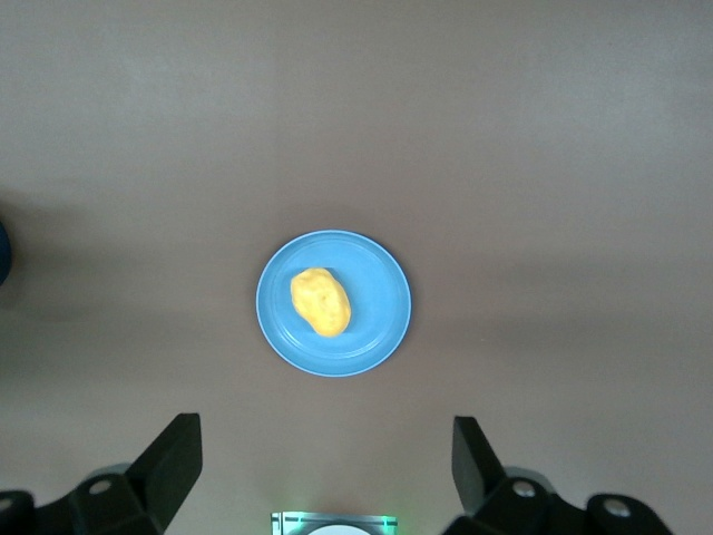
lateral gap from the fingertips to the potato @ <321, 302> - 31 mm to the left
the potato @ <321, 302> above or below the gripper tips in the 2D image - above
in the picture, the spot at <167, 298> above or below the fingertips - above
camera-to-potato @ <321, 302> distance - 514 mm
